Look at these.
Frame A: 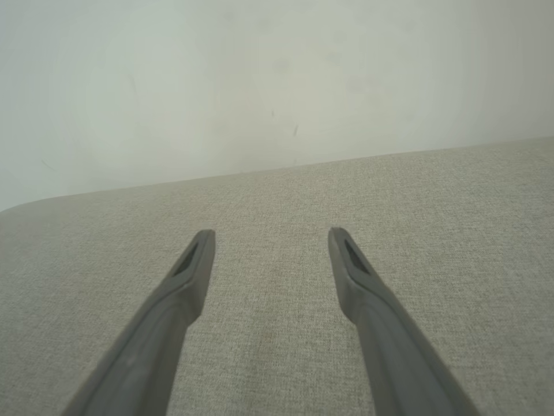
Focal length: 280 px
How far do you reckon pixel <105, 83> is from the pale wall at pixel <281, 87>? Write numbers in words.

Thirty-three centimetres

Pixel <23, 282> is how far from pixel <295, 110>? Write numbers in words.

Forty-two centimetres

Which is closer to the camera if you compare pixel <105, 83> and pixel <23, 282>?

Pixel <23, 282>

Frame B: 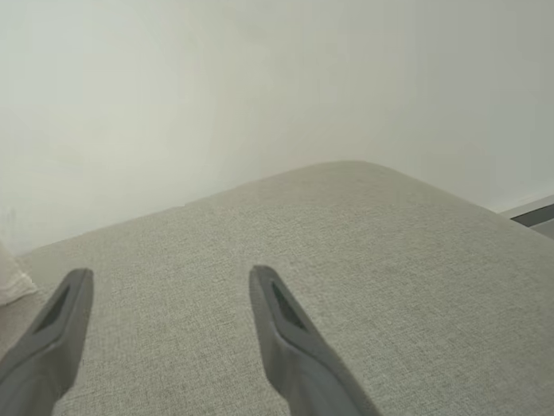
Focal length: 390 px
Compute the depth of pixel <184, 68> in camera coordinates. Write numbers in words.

Fifty-five centimetres

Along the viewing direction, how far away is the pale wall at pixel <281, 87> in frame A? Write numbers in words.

Forty-six centimetres

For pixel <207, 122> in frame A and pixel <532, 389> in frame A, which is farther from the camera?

Pixel <207, 122> in frame A

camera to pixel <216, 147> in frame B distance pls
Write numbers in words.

Sixty centimetres

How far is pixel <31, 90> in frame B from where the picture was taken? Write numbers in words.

Forty-eight centimetres

